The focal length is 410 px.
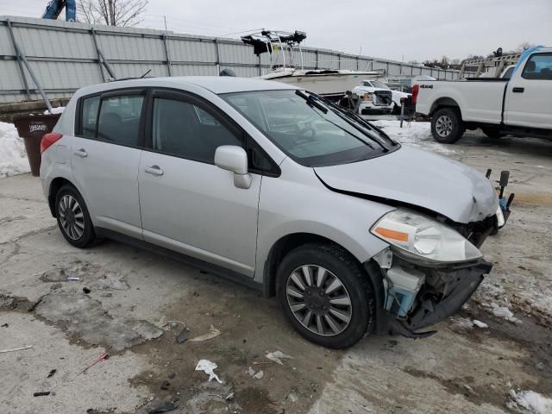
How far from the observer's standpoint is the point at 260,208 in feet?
9.12

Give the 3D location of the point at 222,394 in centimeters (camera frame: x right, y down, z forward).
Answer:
(-31, 108, 237)

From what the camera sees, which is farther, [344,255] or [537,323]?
[537,323]

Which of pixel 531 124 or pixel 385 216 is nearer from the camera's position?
pixel 385 216

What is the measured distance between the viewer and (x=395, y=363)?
8.63 ft

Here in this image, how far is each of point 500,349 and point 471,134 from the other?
33.2 ft

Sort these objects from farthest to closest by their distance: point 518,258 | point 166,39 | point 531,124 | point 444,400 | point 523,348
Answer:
point 166,39 > point 531,124 > point 518,258 > point 523,348 > point 444,400

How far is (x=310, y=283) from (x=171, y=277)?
1.63m

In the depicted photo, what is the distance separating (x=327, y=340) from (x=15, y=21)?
41.3 ft

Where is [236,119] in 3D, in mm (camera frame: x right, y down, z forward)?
(-283, -631, 2963)

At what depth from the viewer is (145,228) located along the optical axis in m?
3.60

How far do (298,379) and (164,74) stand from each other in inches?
601

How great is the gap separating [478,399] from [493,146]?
360 inches

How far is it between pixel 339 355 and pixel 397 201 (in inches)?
42.5

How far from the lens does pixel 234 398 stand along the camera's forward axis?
2.35 meters

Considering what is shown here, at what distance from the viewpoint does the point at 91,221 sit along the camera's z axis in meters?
4.13

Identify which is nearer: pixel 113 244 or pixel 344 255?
pixel 344 255

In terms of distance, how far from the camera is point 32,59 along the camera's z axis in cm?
1160

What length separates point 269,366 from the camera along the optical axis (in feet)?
8.52

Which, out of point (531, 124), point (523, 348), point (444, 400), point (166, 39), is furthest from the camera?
point (166, 39)

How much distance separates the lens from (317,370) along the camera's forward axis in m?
2.55

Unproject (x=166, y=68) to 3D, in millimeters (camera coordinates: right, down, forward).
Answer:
(-4186, -5269, 15648)

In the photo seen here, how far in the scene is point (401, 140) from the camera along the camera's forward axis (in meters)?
10.9
